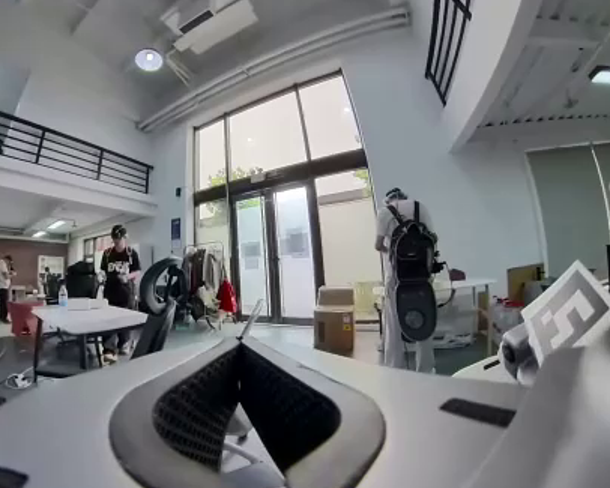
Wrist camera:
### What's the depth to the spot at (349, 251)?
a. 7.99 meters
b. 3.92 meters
b

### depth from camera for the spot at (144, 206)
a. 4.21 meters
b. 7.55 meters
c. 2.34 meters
a

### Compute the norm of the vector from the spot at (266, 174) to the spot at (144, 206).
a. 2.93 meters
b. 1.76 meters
a

